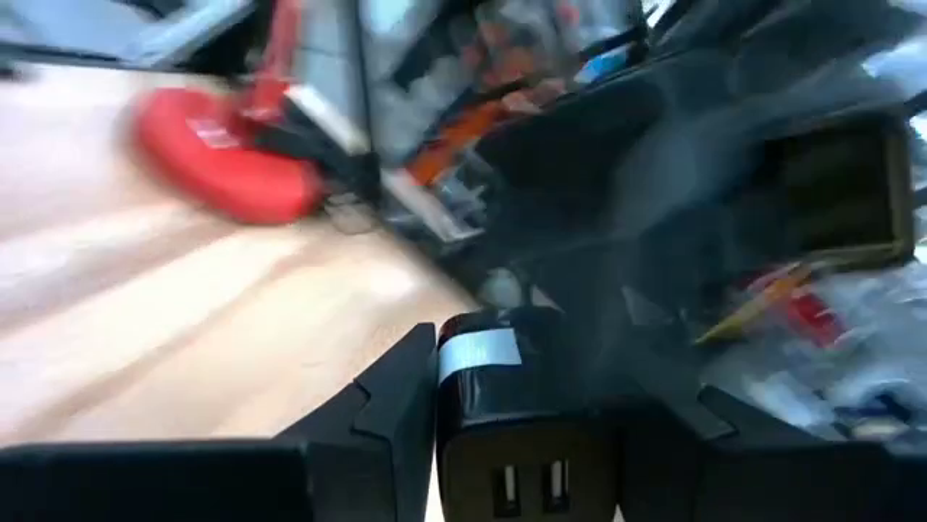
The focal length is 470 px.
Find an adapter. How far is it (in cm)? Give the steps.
Pixel: (526, 450)
Opposite edges: (436, 414), (594, 414)
Span in the image = 594 - 436 = 158 px
True span ≈ 2.6 cm
Depth = focal length * true span / span in the image = 470 * 2.6 / 158 = 7.7 cm
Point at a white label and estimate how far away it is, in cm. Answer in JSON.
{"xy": [481, 348], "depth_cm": 9.0}
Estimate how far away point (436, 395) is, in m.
0.085
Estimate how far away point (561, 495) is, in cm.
7.7
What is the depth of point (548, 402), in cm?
7.6
